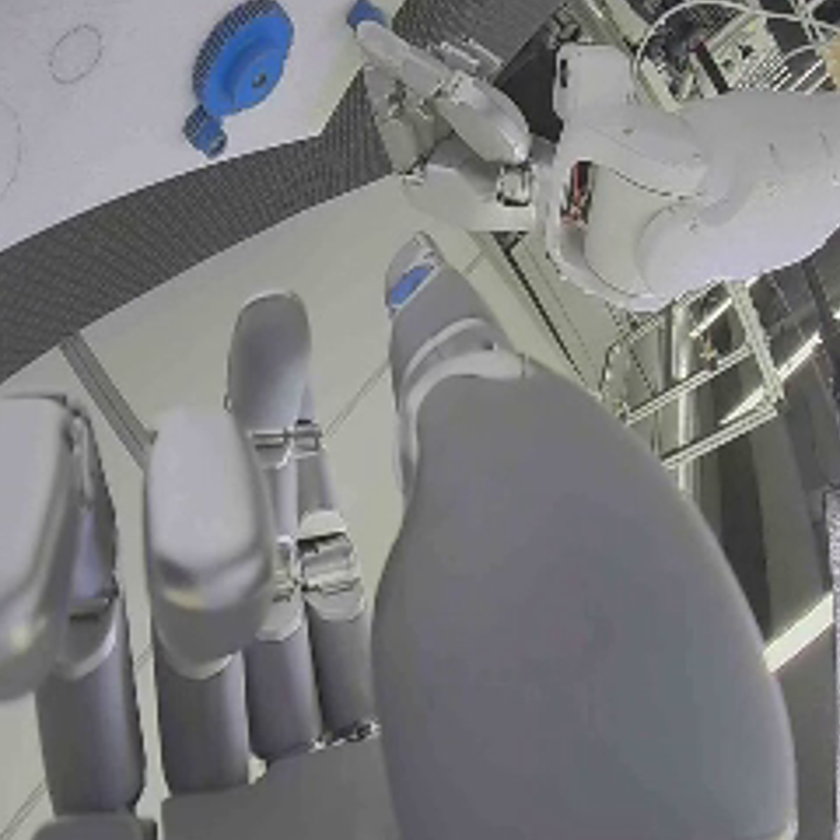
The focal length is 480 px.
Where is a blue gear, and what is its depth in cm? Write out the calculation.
Pixel: (243, 57)
Opposite edges: (208, 111), (278, 6)
Span in pixels = sqrt((278 - 208)**2 + (111 - 6)**2) = 126 px
Physical span ~ 5.9 cm
Distance from the camera = focal length * physical span / span in pixels = 480 * 5.9 / 126 = 22.5 cm
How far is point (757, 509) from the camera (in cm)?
253.2
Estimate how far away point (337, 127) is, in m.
0.414
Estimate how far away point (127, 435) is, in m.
0.983
